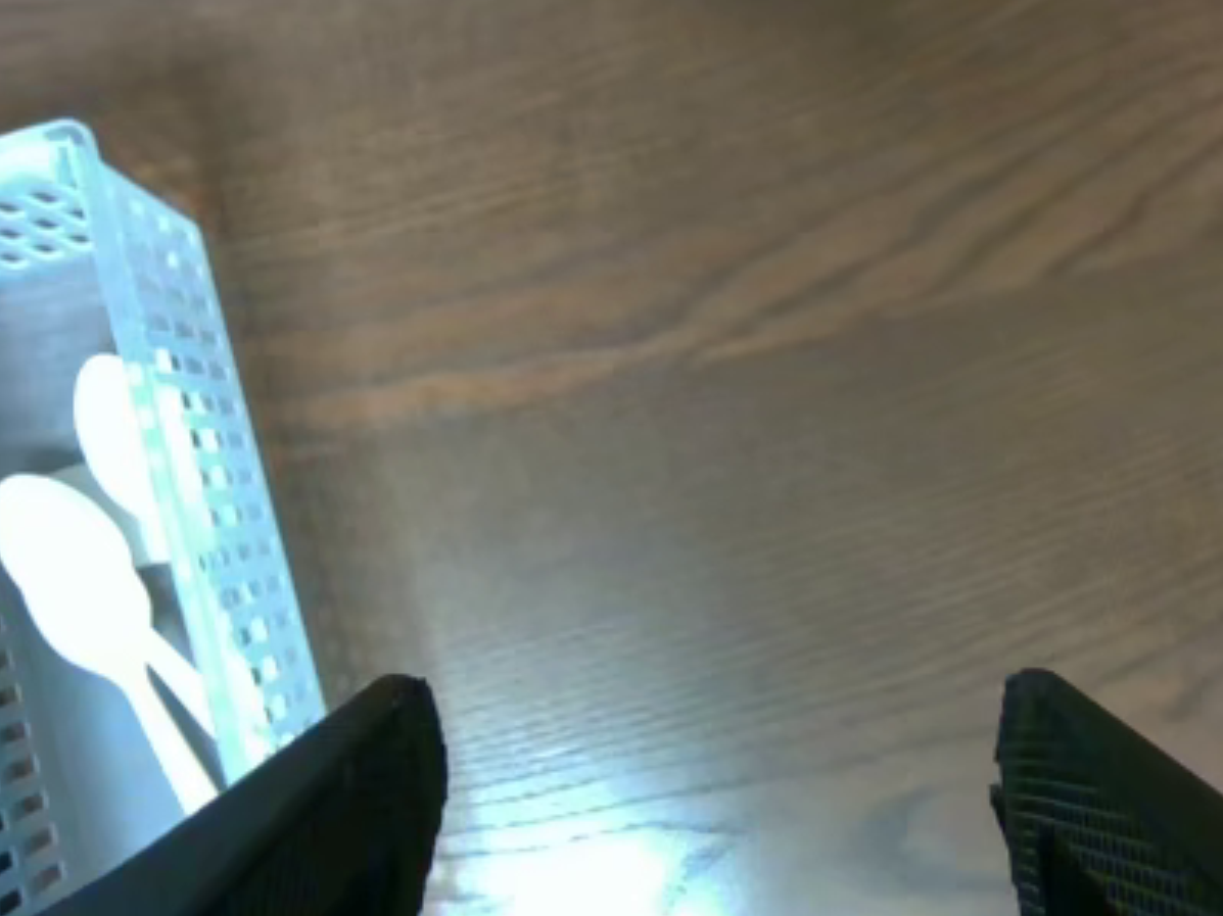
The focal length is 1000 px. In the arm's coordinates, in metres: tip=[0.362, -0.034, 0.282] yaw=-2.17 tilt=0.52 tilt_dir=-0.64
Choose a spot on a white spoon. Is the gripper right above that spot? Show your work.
White spoon: at (59, 543)
Spot straight below the gripper: (690, 549)
Error right in the image: about -0.233 m
Error up in the image: about 0.002 m
Image right, in the arm's axes = (cos(yaw), sin(yaw)) = (cos(-2.17), sin(-2.17)) = (-0.564, -0.826)
Image up, in the arm's axes = (-sin(yaw), cos(yaw)) = (0.826, -0.564)
Move = error right * image right + error up * image up = -0.233 * (-0.564, -0.826) + 0.002 * (0.826, -0.564) = (0.133, 0.191) m
New position = tip + move = (0.362, -0.034) + (0.133, 0.191) = (0.495, 0.157) m
Distance to move = sqrt(0.133^2 + 0.191^2) = 0.233 m
Lined up (within 0.02 m)? 0.233 >= 0.02, so no
